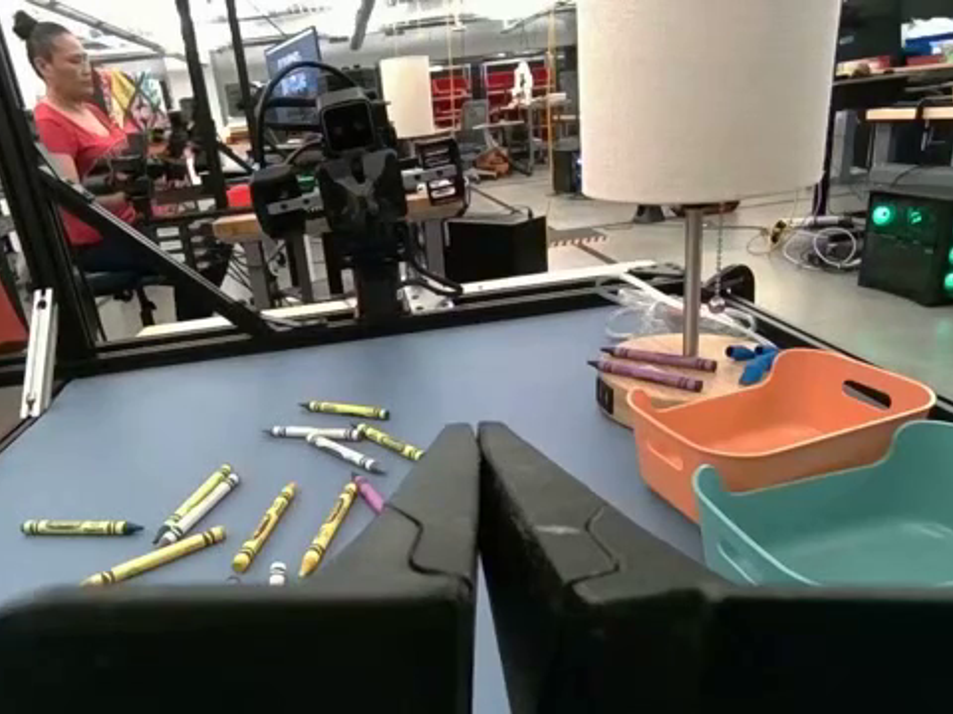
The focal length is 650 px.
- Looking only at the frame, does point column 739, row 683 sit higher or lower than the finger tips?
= Lower.
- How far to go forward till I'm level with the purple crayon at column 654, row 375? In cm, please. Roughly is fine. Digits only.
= 34
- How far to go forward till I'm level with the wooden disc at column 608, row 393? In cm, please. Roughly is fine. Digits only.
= 36
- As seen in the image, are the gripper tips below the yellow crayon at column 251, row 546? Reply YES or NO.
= NO.
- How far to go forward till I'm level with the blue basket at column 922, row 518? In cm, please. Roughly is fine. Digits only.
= 18
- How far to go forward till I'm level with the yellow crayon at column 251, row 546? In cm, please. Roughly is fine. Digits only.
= 23
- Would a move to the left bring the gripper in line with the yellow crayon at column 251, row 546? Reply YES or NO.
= YES.
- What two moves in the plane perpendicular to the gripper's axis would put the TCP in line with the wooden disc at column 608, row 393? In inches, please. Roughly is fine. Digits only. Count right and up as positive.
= [5, -6]
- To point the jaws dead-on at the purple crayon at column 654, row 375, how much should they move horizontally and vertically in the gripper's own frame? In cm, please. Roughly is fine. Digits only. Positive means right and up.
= [17, -12]
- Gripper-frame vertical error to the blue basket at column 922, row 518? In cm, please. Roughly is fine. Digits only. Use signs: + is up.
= -14
